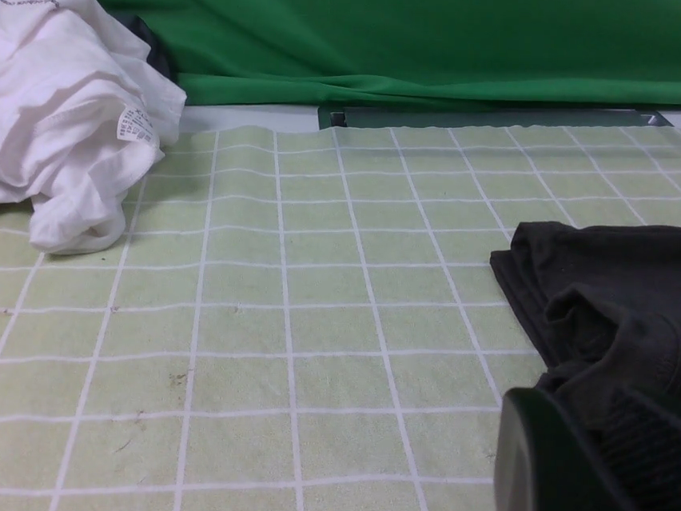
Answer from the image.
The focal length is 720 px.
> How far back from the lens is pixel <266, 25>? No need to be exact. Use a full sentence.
The z-distance from the camera to pixel <266, 25> is 60 centimeters.
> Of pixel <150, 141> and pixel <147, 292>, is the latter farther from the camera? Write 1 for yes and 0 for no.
0
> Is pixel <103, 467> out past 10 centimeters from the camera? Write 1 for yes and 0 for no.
1
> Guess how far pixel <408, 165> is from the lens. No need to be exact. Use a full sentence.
As far as I can tell, pixel <408, 165> is 54 centimeters from the camera.
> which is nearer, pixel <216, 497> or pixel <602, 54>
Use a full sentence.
When pixel <216, 497> and pixel <602, 54> are compared by distance to the camera, the closer is pixel <216, 497>.
